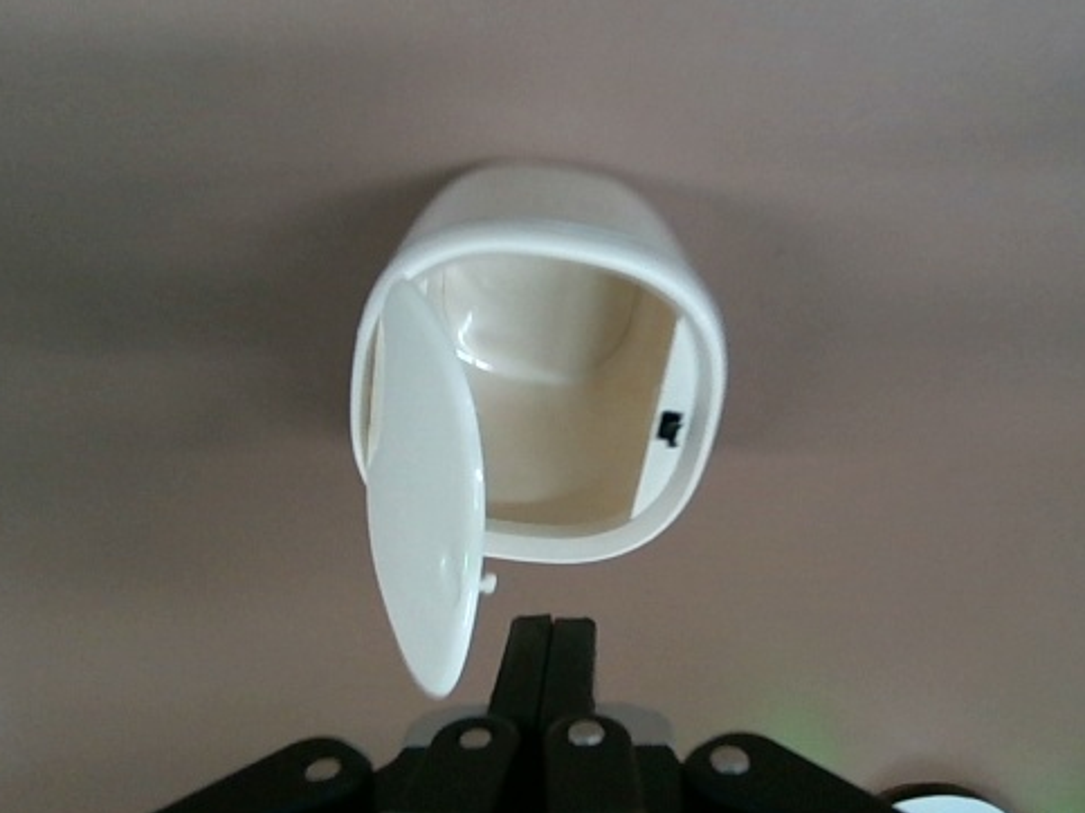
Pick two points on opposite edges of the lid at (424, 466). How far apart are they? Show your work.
Actual size: about 12.2 cm
Endpoints: (424, 299), (424, 690)
Size in the image = 690 - 299 = 391 px
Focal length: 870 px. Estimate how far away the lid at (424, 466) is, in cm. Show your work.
Distance from the camera = focal length * actual size / size in the image = 870 * 12.2 / 391 = 27.1 cm
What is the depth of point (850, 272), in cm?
44.0
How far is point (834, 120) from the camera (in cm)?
40.7
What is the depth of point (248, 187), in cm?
40.6
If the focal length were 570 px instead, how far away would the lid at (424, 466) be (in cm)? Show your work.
Distance from the camera = focal length * actual size / size in the image = 570 * 12.2 / 391 = 17.8 cm
